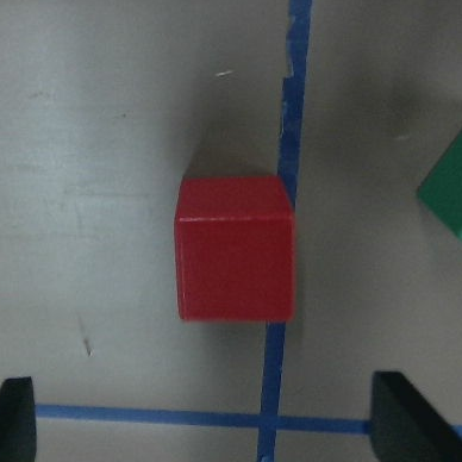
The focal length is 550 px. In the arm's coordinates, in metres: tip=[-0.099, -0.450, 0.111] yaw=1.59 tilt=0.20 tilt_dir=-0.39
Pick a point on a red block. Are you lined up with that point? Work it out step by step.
Red block: pixel (236, 222)
Where the gripper would land: (199, 278)
Offset right in the image ≈ 0.015 m
Offset up in the image ≈ 0.025 m
Image right, in the arm's axes = (cos(yaw), sin(yaw)) = (cos(1.59), sin(1.59)) = (-0.019, 1.000)
Image up, in the arm's axes = (-sin(yaw), cos(yaw)) = (-1.000, -0.019)
Move = offset right × image right + offset up × image up = 0.015 × (-0.019, 1.000) + 0.025 × (-1.000, -0.019) = (-0.025, 0.015) m
Goal = tip + move = (-0.099, -0.450) + (-0.025, 0.015) = (-0.124, -0.435) m
Distance to move = √((-0.025)² + 0.015²) = 0.029 m
Lined up (within 0.02 m)? 0.029 ≥ 0.02, so no
